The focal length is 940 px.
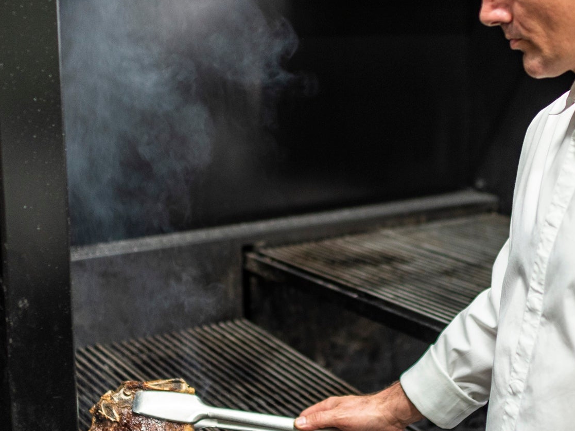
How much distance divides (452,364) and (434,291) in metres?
0.69

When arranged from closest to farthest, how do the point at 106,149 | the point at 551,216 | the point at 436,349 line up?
1. the point at 551,216
2. the point at 436,349
3. the point at 106,149

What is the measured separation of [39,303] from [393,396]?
2.08ft

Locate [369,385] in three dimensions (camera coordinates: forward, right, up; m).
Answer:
(2.64, 0.23, -0.48)

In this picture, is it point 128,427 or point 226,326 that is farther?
point 226,326

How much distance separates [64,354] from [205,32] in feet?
4.61

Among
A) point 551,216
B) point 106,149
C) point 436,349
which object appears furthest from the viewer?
point 106,149

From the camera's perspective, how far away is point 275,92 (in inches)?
102

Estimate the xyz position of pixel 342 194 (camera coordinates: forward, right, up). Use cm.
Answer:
(276, 16, 6)

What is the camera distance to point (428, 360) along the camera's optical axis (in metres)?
1.50

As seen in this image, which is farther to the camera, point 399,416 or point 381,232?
point 381,232

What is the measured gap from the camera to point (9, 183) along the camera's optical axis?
1.10 meters

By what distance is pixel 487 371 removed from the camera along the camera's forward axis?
146cm

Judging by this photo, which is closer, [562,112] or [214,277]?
[562,112]

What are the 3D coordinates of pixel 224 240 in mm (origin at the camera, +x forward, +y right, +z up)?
(2475, -164, -65)

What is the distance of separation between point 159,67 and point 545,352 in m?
1.46

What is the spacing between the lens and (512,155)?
277cm

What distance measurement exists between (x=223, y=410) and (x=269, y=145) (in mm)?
1188

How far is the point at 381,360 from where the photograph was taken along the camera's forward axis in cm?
265

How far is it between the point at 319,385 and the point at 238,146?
31.5 inches

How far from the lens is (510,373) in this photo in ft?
4.17

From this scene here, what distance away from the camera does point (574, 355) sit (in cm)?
118

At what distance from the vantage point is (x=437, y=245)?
2.56 m
